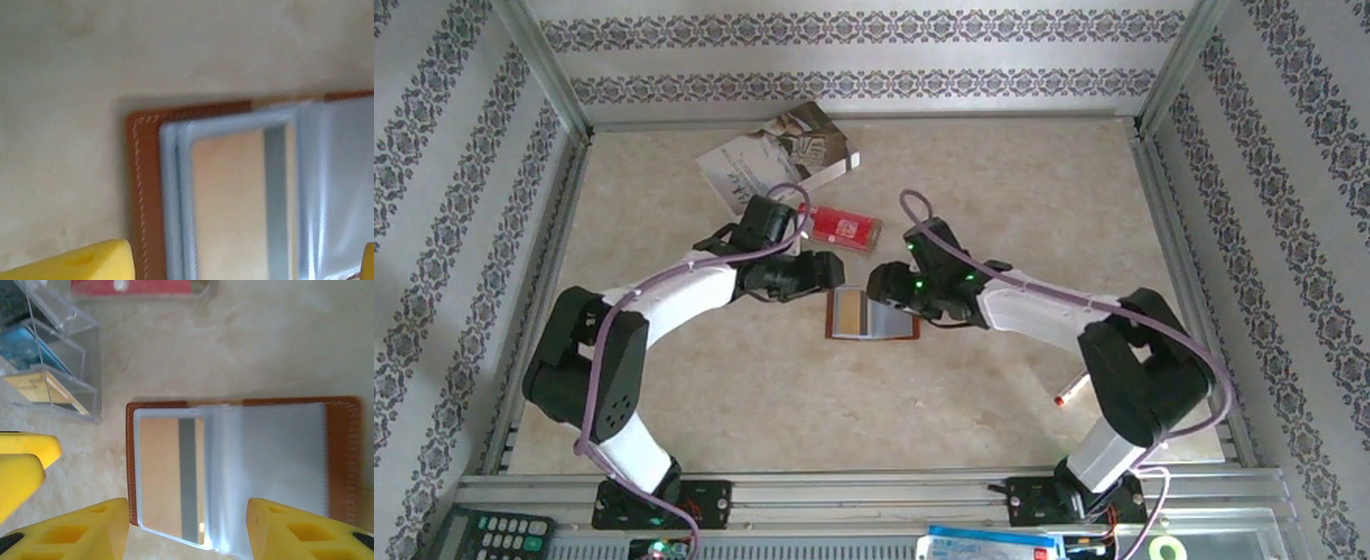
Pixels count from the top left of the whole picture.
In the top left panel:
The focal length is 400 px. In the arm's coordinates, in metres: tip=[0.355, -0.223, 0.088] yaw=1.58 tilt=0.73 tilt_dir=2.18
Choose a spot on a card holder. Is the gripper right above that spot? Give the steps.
Card holder: at (270, 214)
Spot straight below the gripper: (143, 200)
Gap right in the image ~ 0.058 m
Gap up in the image ~ -0.016 m
Image right, in the arm's axes = (cos(yaw), sin(yaw)) = (cos(1.58), sin(1.58)) = (-0.009, 1.000)
Image up, in the arm's axes = (-sin(yaw), cos(yaw)) = (-1.000, -0.009)
Move = gap right * image right + gap up * image up = 0.058 * (-0.009, 1.000) + (-0.016) * (-1.000, -0.009) = (0.015, 0.058) m
Target = tip + move = (0.355, -0.223) + (0.015, 0.058) = (0.370, -0.165) m
Length of the move = sqrt(0.015**2 + 0.058**2) = 0.060 m
Lined up (within 0.02 m)? 0.060 >= 0.02, so no
